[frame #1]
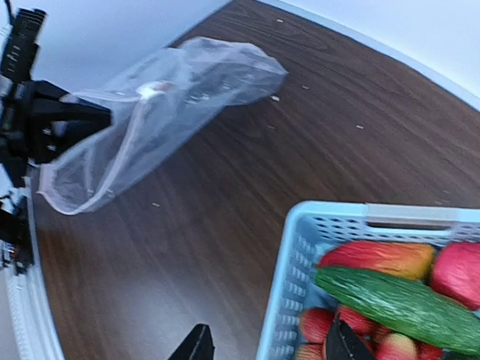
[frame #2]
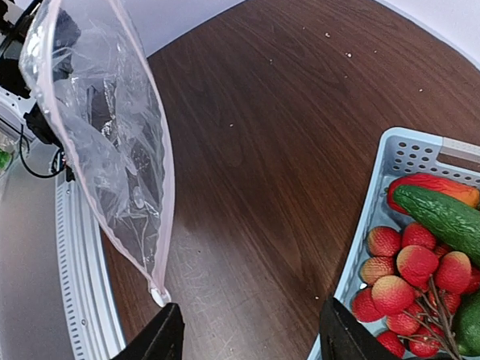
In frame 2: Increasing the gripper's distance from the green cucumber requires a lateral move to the left.
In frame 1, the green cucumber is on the right.
